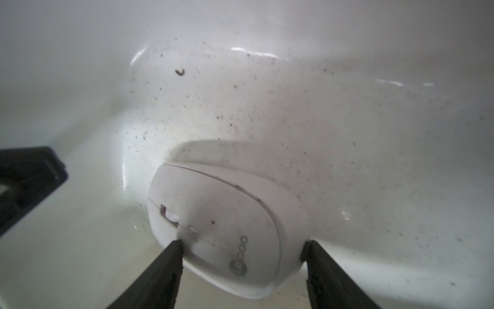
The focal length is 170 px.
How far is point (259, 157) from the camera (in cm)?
10.6
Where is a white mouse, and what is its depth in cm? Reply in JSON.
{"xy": [239, 221], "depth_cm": 8.4}
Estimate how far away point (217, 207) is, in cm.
8.8
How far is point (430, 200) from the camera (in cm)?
8.9
